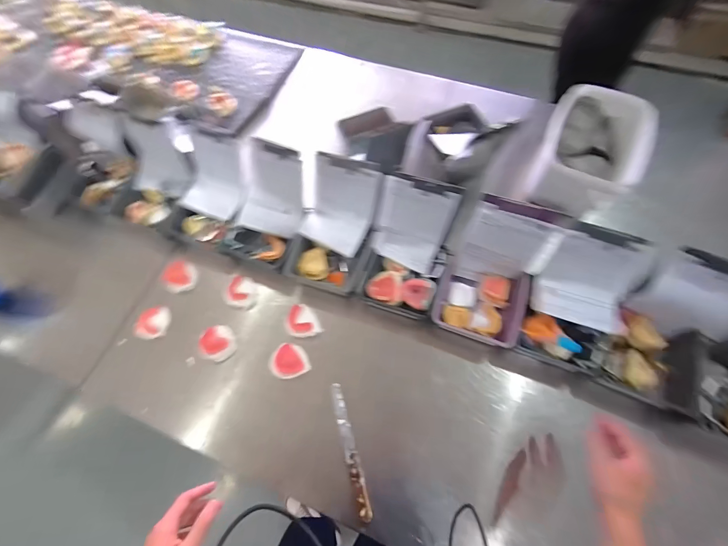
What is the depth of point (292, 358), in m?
0.681
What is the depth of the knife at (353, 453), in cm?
62.6
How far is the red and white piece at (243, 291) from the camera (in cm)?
75.7
